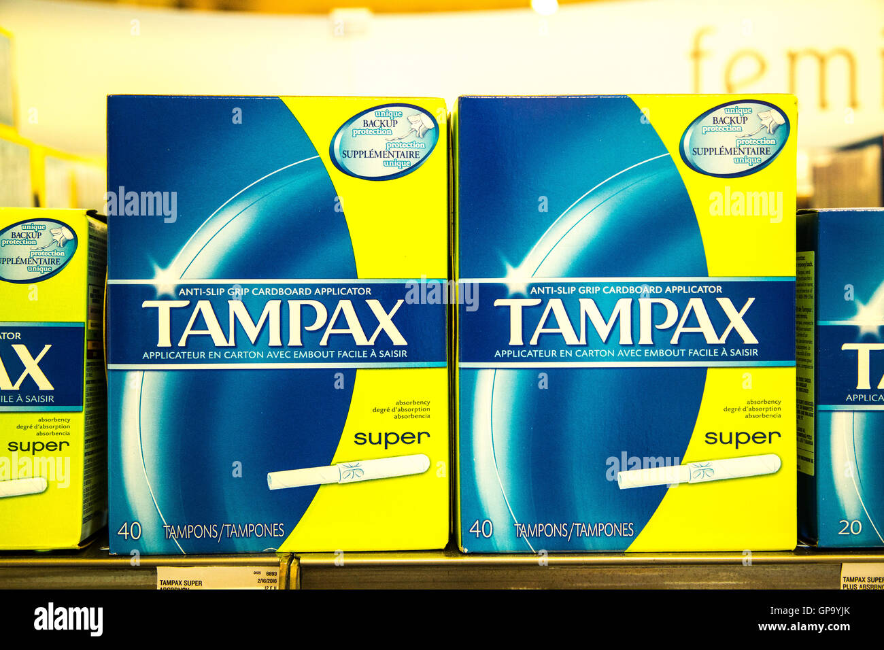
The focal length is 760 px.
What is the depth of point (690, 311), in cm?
28.8
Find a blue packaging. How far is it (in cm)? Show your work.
Location: (627, 325)
Edges: (623, 547), (627, 98)
Span in the image = √((627 - 623)² + (547 - 98)²) = 449 px
Physical span ≈ 16.8 cm
Depth = focal length · physical span / span in the image = 760 · 16.8 / 449 = 28.4 cm
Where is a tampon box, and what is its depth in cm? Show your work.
Location: (277, 326)
Edges: (273, 549), (280, 99)
Span in the image = √((280 - 273)² + (549 - 99)²) = 450 px
Physical span ≈ 16.7 cm
Depth = focal length · physical span / span in the image = 760 · 16.7 / 450 = 28.2 cm
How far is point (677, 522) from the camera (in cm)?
28.7
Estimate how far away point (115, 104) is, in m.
0.282
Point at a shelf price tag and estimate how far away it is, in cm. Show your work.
Location: (217, 577)
Edges: (156, 577), (279, 577)
Span in the image = 279 - 156 = 123 px
Physical span ≈ 4.5 cm
Depth = focal length · physical span / span in the image = 760 · 4.5 / 123 = 27.8 cm
